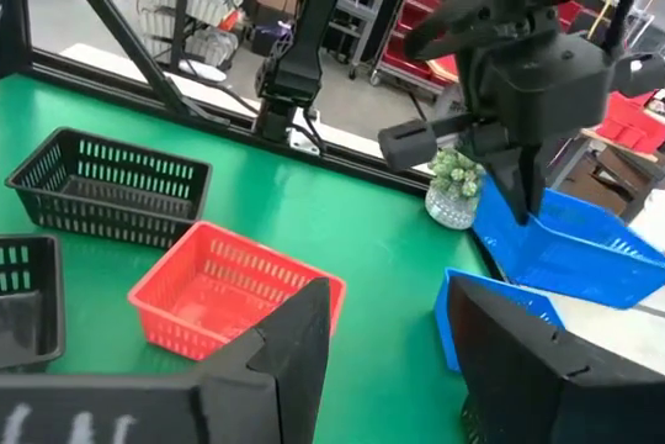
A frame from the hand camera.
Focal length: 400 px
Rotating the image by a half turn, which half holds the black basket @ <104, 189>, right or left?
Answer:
right
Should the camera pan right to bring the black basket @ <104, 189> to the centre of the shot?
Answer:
no
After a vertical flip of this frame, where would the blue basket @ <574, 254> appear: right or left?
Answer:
right
